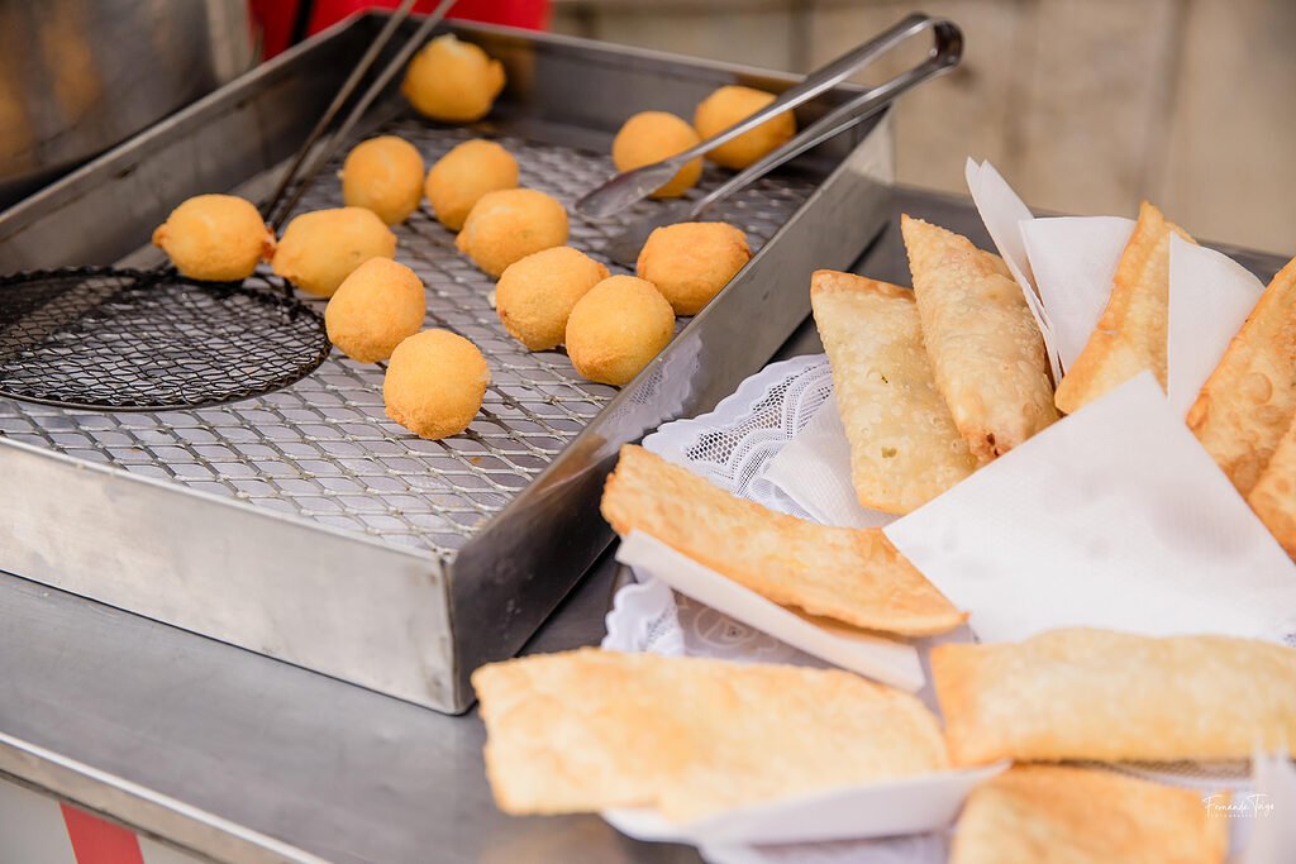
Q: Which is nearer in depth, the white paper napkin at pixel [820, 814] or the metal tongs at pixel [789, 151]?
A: The white paper napkin, I think.
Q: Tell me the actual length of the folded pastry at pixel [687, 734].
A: It measures roughly 0.128 meters.
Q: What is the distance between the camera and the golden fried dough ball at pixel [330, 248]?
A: The depth is 0.786 meters.
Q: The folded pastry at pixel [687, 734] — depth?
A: Depth: 0.569 meters.
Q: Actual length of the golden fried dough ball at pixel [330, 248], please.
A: 0.048 meters or so.
